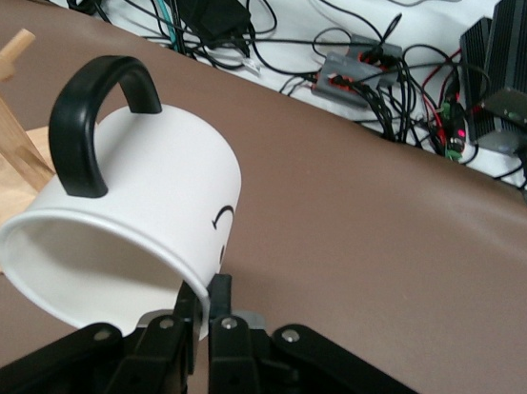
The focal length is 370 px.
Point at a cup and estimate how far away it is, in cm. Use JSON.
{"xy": [130, 222], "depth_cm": 12.4}
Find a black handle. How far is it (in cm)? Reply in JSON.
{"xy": [79, 101], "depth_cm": 11.8}
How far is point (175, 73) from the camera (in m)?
0.546
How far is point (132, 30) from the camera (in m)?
0.569
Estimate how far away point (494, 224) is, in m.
0.570
